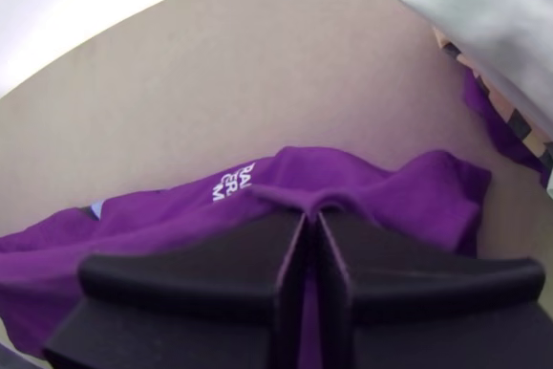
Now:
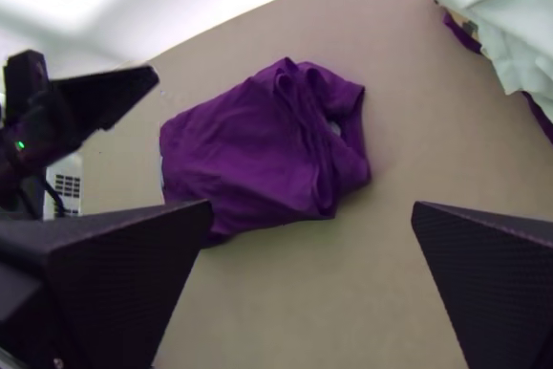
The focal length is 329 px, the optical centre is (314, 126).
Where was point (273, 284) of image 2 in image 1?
out of view
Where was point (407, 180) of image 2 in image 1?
out of view
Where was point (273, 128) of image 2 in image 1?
hidden
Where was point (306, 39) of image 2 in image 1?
[174, 104]
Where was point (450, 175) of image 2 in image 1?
hidden
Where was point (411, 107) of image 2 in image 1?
hidden
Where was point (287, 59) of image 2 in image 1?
[122, 208]
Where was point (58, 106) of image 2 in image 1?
moved
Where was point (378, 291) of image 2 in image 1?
out of view
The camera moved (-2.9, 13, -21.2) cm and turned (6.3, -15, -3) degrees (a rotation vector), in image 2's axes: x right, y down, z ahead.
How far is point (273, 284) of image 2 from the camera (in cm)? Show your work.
Match in image 1: out of view, so can't triangulate
Depth by eye ≈ 40.3 cm
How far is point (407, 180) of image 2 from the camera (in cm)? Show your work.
Match in image 1: out of view, so can't triangulate
Depth by eye ≈ 35.5 cm
